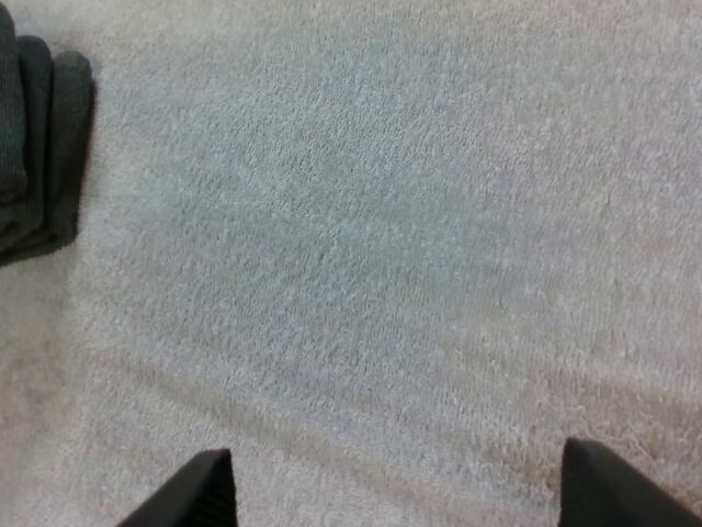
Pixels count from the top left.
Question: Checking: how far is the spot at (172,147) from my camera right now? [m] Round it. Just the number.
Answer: 0.44

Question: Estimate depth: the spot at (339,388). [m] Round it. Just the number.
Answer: 0.34

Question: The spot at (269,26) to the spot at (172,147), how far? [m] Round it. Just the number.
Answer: 0.10

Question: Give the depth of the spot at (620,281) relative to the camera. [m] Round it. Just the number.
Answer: 0.30

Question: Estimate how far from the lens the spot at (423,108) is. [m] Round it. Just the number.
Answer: 0.37

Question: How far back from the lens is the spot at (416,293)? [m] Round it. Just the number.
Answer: 0.34

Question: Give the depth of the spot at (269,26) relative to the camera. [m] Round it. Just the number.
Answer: 0.43

